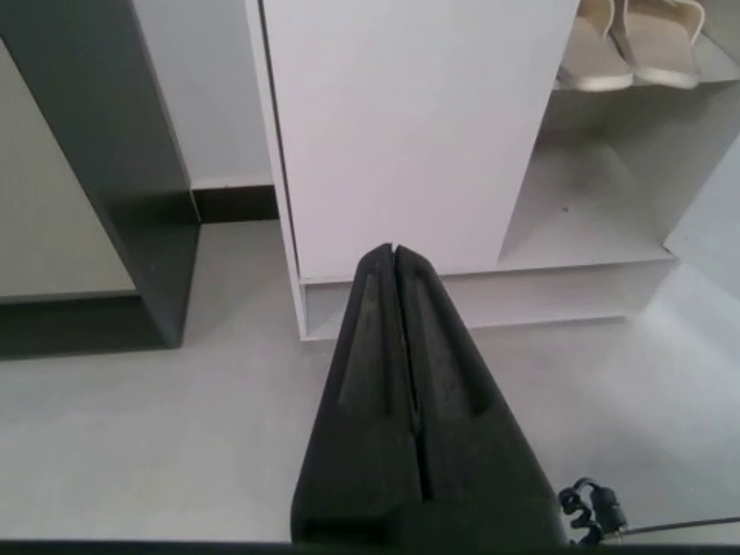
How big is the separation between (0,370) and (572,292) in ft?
2.097

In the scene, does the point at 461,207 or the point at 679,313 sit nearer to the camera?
the point at 461,207

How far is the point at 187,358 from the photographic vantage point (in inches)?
21.46

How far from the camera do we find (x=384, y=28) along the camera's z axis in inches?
12.11

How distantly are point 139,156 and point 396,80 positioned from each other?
10.89 inches

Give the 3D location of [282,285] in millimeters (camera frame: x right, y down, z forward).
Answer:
(-108, 11, 619)

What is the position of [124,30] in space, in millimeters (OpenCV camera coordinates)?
(-227, -228, 456)

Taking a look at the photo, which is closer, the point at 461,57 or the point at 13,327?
the point at 461,57

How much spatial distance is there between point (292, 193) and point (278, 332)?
0.222 m

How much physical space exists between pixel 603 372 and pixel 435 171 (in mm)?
314

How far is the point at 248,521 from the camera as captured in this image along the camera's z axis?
0.441 m

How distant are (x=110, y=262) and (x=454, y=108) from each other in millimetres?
314

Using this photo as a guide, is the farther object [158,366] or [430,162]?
[158,366]

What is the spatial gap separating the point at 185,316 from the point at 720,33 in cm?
58.4

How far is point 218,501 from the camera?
0.451m

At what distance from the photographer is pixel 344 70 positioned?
12.80 inches

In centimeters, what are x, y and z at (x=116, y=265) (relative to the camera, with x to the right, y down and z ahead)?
(-22.5, -1.0, 43.7)

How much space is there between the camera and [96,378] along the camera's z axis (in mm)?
526

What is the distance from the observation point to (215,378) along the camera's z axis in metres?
0.531

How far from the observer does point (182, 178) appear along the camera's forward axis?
61.1 centimetres

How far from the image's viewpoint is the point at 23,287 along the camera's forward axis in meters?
0.444
